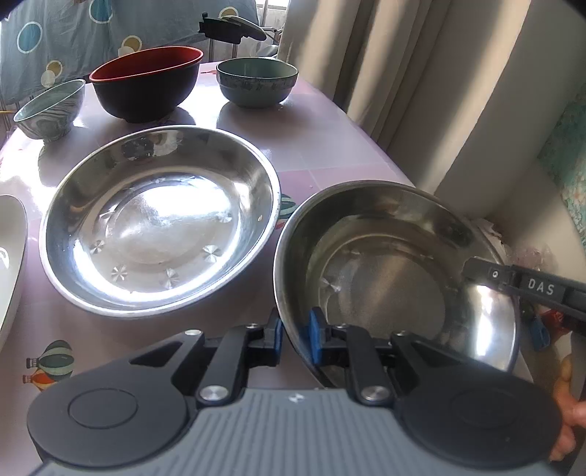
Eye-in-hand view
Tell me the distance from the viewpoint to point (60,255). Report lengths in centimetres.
13.9 centimetres
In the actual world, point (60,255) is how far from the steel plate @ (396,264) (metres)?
0.245 metres
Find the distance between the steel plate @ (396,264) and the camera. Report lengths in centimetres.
19.3 centimetres
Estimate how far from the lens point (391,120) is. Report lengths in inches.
30.5 inches
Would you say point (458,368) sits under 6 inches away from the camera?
Yes
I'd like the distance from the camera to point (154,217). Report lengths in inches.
7.6 inches
